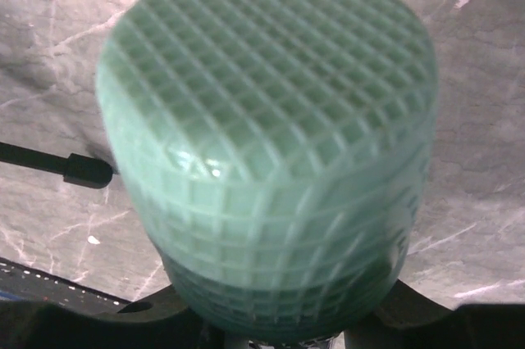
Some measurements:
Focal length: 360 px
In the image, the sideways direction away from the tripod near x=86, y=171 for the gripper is right.
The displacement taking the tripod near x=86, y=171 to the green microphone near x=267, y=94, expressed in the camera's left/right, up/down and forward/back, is 11.3 centimeters right, 0.3 centimeters up and 13.4 centimeters back.
